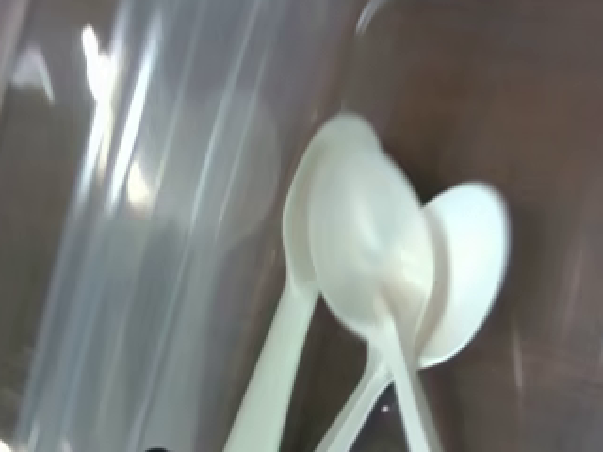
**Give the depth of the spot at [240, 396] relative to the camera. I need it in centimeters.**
About 22.0 cm from the camera.

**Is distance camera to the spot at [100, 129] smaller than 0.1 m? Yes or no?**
No

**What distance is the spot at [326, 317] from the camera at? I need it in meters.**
0.212 m from the camera.

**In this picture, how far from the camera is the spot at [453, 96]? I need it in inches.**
8.1 in.

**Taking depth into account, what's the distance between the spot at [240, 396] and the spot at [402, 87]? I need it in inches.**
Around 4.8 in.

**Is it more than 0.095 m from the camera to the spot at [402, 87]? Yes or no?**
Yes

